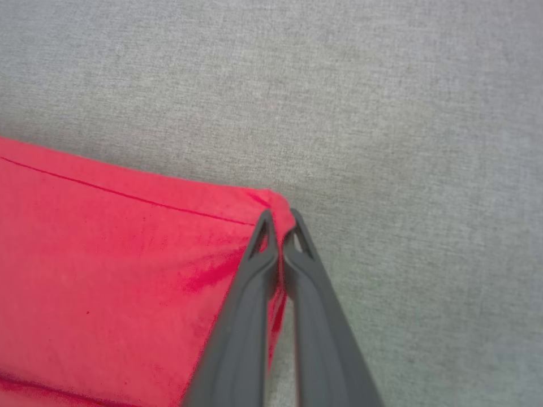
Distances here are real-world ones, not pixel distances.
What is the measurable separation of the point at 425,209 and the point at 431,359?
0.075 metres

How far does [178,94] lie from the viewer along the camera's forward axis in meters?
0.166

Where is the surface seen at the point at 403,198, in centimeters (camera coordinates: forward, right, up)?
(14.3, 6.9, 0.3)

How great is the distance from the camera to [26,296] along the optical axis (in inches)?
6.25

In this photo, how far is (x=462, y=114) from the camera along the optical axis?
147mm

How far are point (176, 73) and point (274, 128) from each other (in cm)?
7.2

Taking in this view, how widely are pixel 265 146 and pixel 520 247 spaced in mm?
143

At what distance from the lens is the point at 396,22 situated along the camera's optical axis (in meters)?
0.161

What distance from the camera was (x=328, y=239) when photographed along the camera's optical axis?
0.144 metres

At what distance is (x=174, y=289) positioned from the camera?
141 mm

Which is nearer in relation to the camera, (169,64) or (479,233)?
(479,233)

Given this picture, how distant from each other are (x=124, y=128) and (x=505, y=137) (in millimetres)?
217

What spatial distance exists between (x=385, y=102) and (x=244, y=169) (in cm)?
8.7

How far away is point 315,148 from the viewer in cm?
15.2

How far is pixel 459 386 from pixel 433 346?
0.077 feet

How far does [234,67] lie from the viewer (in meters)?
0.165

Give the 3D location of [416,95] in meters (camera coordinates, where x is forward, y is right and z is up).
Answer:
(0.151, 0.081, 0.060)

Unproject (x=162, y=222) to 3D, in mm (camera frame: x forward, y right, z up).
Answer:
(138, -54, -9)

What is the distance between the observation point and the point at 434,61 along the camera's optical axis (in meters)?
0.154
